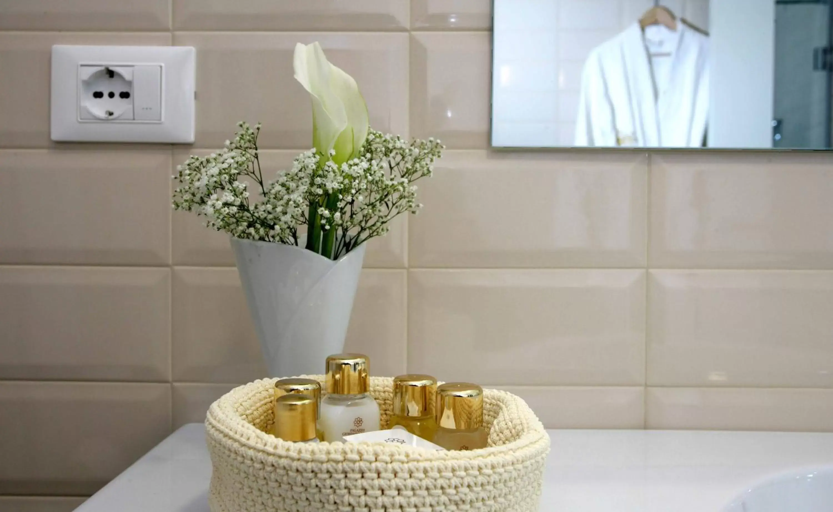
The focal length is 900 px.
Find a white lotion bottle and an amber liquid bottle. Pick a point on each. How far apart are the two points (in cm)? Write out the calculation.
White lotion bottle: pixel (347, 398), depth ≈ 54.1 cm
Amber liquid bottle: pixel (415, 405), depth ≈ 53.9 cm
Difference in the image plane ≈ 4.1 cm
Depth difference = 54.1 - 53.9 = 0.2 cm
Total distance = sqrt(difference in the image plane^2 + depth difference^2) = sqrt(4.1^2 + 0.2^2) = 4.1 cm
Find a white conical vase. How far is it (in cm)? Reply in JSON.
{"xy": [296, 303], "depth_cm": 62.5}
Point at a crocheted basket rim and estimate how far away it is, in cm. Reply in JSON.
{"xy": [273, 445], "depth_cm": 46.5}
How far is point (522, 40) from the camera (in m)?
0.747
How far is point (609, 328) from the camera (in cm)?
75.6
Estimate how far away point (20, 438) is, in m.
0.773
